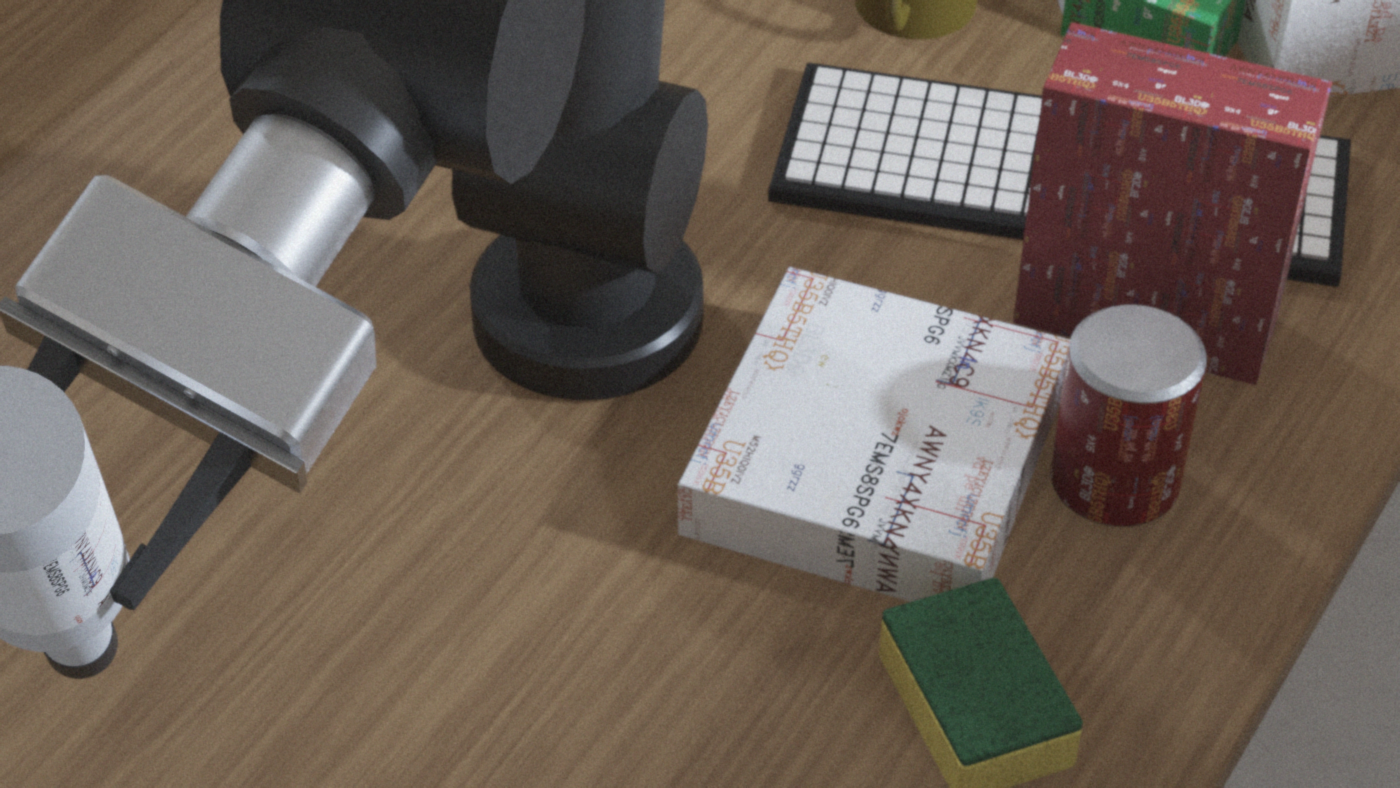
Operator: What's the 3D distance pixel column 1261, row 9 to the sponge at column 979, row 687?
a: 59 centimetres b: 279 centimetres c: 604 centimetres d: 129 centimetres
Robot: a
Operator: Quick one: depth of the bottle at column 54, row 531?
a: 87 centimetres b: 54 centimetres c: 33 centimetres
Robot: a
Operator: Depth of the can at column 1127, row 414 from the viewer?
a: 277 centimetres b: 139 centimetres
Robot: b
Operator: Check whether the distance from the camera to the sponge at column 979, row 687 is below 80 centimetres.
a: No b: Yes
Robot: a
